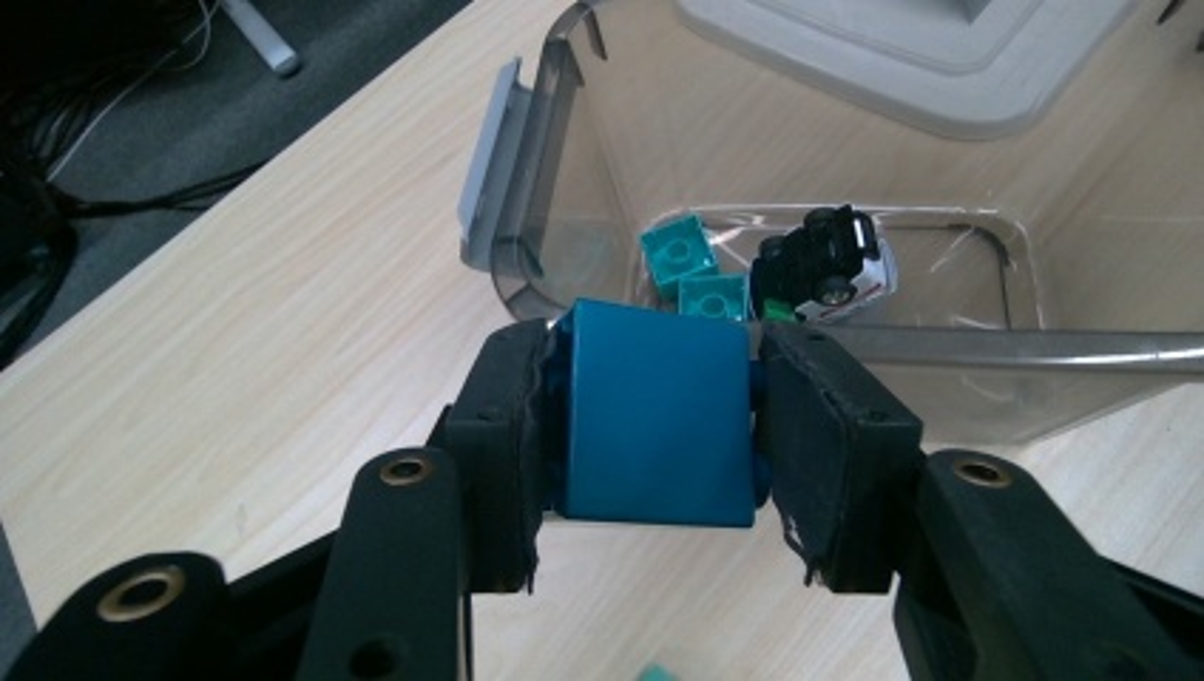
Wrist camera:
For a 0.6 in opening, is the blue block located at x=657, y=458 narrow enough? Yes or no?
no
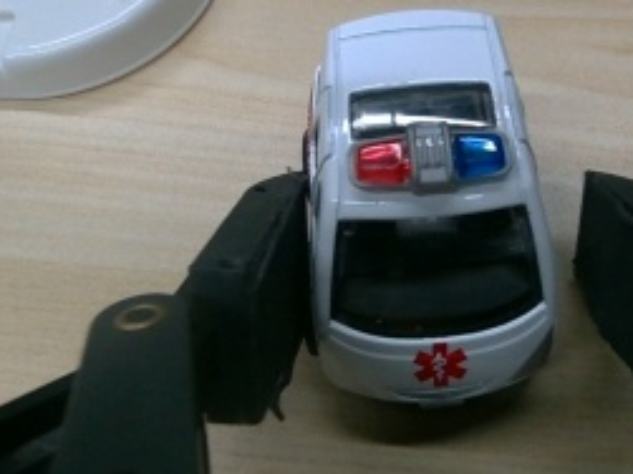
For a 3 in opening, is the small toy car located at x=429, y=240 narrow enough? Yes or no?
yes
